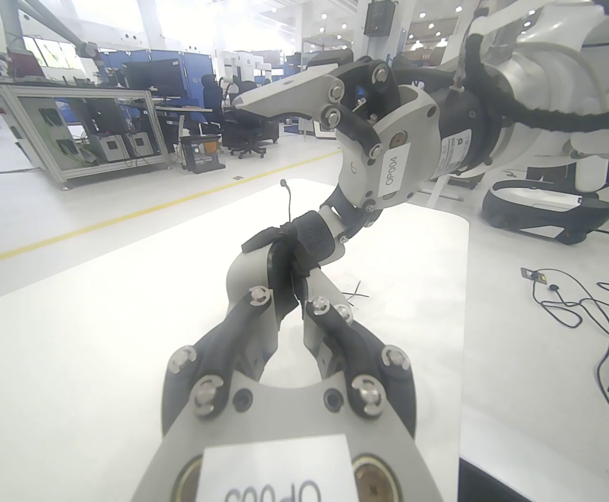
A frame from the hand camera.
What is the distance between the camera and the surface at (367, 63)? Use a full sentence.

The estimated depth of the surface at (367, 63) from the camera is 0.111 m.

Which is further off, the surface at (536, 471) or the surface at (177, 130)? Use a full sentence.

Between the surface at (536, 471) and the surface at (177, 130), the more distant from the lens is the surface at (177, 130).

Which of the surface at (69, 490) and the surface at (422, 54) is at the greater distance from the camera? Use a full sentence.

Measured from the camera, the farther of the surface at (69, 490) and the surface at (422, 54) is the surface at (422, 54).

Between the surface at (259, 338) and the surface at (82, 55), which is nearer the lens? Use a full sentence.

Between the surface at (82, 55) and the surface at (259, 338), the one that comes first in depth is the surface at (259, 338).

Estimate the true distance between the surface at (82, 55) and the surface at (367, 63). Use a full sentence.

The straight-line distance between the surface at (82, 55) and the surface at (367, 63) is 3.863 m.

